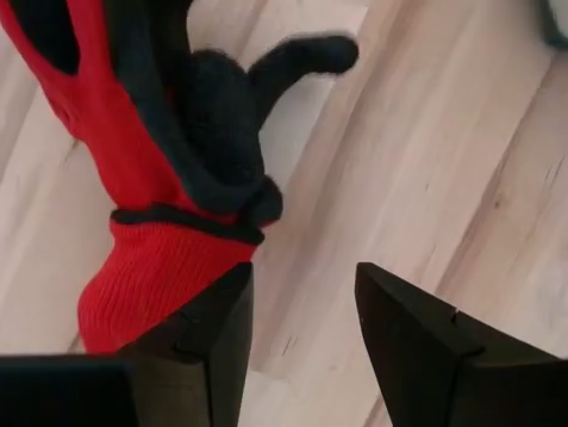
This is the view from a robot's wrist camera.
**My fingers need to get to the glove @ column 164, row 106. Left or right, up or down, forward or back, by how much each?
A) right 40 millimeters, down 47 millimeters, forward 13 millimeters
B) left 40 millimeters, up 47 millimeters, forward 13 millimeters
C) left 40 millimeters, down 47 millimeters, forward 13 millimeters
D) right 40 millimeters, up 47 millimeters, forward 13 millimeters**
B

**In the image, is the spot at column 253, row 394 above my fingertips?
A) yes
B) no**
B

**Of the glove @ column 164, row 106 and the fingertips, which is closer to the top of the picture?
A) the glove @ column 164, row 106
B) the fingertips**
A

